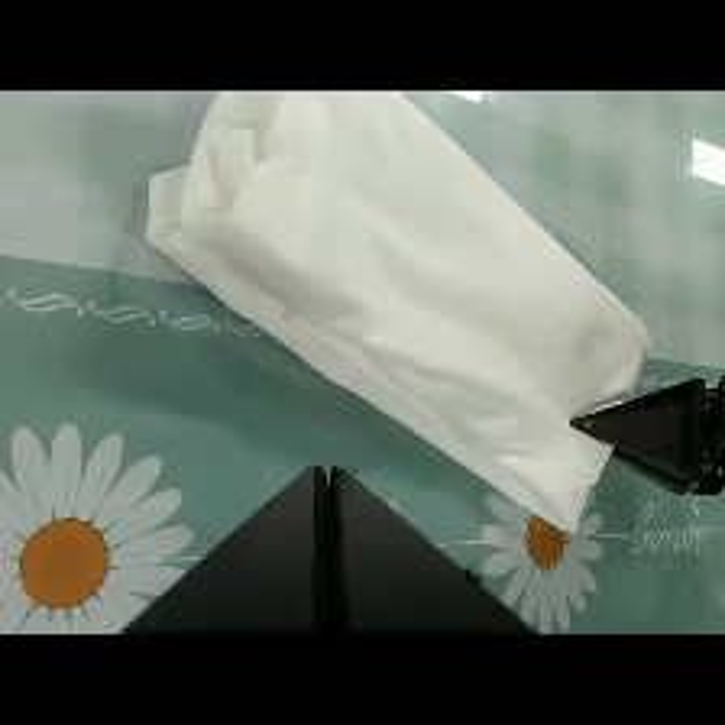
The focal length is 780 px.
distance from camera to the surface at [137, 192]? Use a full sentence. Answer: From where the picture was taken, the surface at [137, 192] is about 0.374 m away.
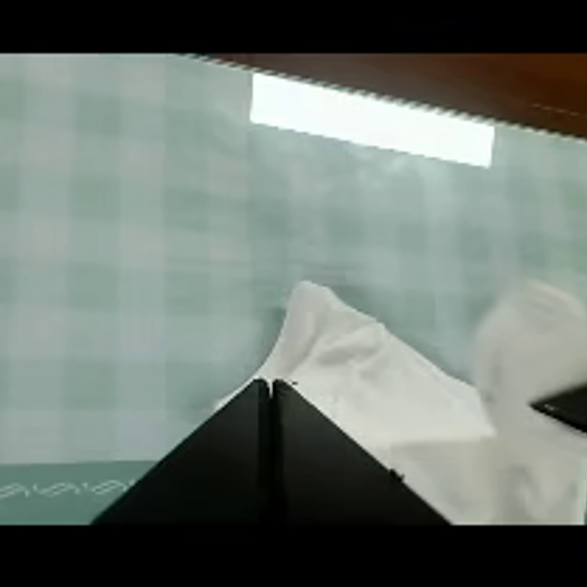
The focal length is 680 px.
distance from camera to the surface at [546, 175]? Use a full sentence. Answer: From where the picture was taken, the surface at [546, 175] is about 0.781 m away.
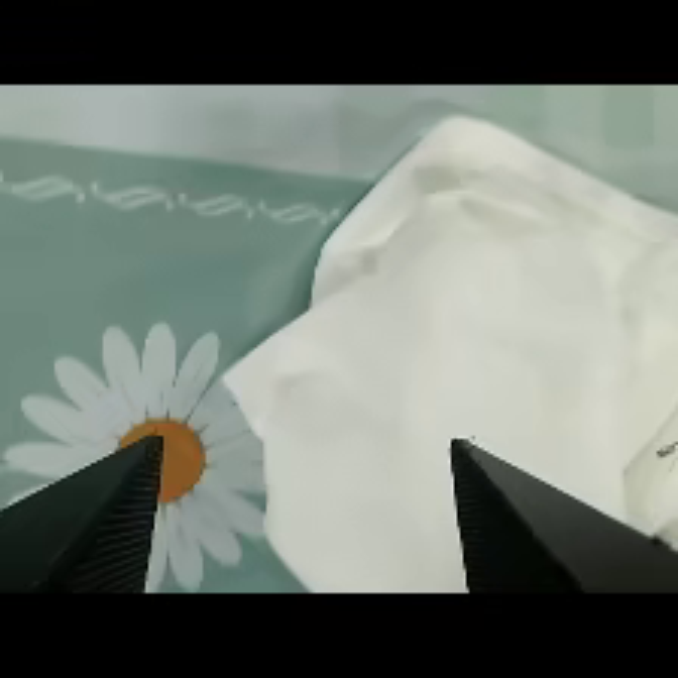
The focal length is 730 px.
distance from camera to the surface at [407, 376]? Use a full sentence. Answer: From where the picture was taken, the surface at [407, 376] is about 0.346 m away.
